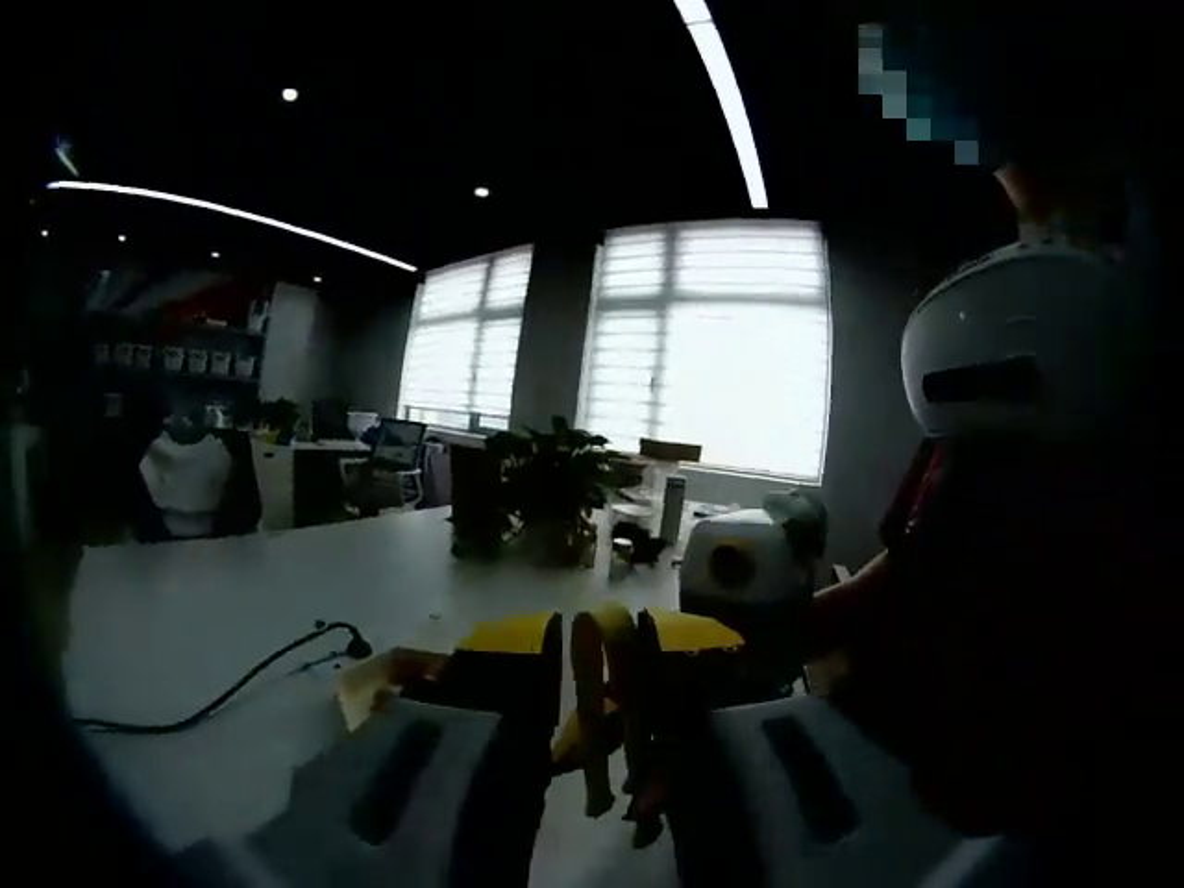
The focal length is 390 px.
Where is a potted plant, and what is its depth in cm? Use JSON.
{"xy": [557, 472], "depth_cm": 96.2}
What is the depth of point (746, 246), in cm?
230.2
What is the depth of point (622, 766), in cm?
30.5
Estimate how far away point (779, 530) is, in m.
0.18
